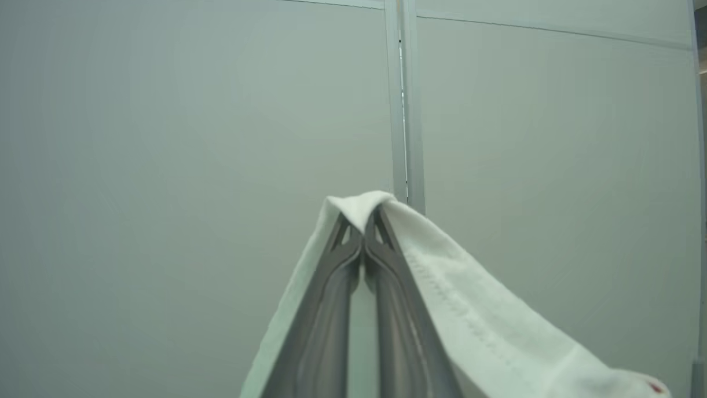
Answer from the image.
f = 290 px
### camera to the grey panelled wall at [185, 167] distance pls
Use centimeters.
Roughly 41.9 cm.

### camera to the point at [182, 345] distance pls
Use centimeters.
Roughly 44.2 cm.

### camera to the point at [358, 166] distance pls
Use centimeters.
Roughly 49.7 cm.

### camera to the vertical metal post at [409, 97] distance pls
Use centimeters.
Roughly 51.5 cm.

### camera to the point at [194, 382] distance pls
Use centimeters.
Roughly 45.0 cm.

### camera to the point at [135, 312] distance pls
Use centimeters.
Roughly 41.8 cm.

